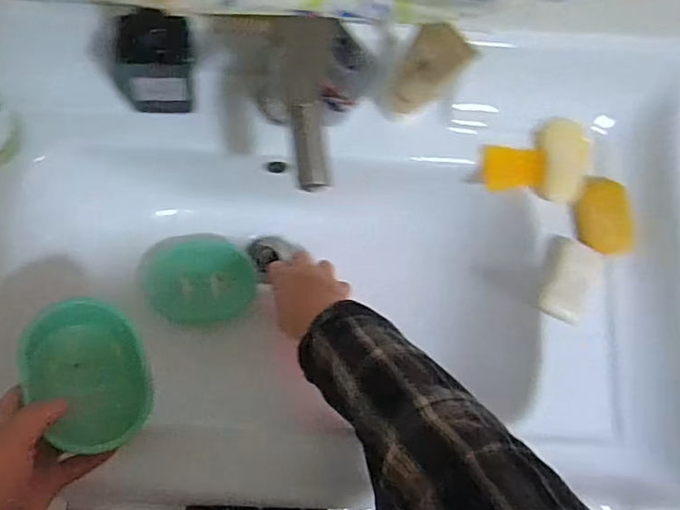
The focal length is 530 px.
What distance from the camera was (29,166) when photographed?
51.5cm

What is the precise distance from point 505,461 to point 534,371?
0.28 m

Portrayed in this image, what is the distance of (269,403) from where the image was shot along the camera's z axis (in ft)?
2.01

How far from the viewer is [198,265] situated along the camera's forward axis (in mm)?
646

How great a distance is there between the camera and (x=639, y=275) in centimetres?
59.8

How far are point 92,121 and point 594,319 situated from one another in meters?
0.59

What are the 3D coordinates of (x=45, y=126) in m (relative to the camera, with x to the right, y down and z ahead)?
(-0.315, -0.138, 0.518)

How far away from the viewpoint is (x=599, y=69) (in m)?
0.66

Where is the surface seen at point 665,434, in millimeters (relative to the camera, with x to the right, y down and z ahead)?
(312, 175, 579)

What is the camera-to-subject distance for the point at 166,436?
0.59m

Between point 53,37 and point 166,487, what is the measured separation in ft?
1.65

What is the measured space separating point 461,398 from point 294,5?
27.9 cm

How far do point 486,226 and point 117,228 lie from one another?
42.8 centimetres

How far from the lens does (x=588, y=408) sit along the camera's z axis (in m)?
0.62

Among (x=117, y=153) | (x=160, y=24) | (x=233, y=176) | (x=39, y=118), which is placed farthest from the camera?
(x=233, y=176)

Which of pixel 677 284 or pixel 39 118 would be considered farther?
pixel 677 284

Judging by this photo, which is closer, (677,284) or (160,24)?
(160,24)

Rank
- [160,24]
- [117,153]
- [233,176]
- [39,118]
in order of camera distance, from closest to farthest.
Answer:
[160,24], [39,118], [117,153], [233,176]

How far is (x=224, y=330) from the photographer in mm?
626

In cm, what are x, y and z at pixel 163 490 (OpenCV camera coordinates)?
(-20.2, 26.9, 57.3)

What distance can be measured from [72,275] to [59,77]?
0.708ft

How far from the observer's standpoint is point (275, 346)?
0.62 metres

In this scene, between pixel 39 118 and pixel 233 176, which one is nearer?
pixel 39 118
